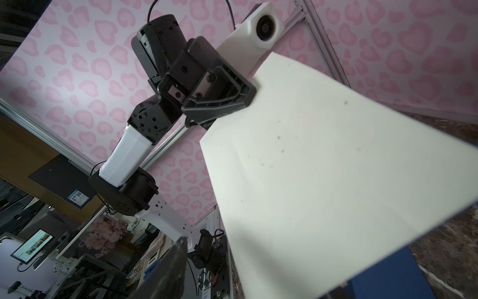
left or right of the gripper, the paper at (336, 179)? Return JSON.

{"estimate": "right"}

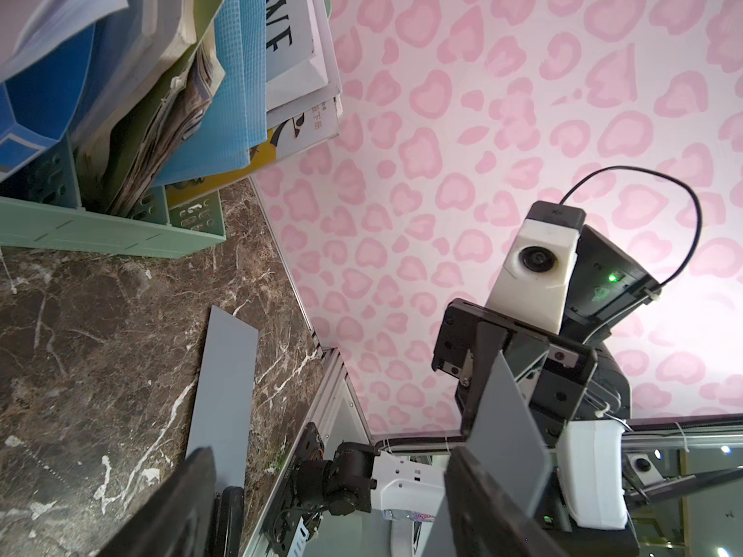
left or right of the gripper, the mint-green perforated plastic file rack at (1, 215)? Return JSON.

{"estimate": "left"}

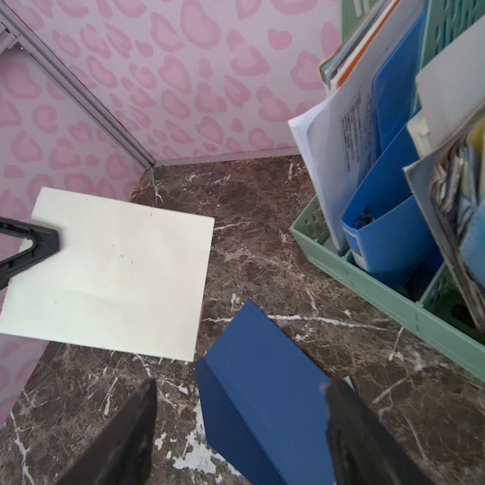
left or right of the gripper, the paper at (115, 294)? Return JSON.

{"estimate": "left"}

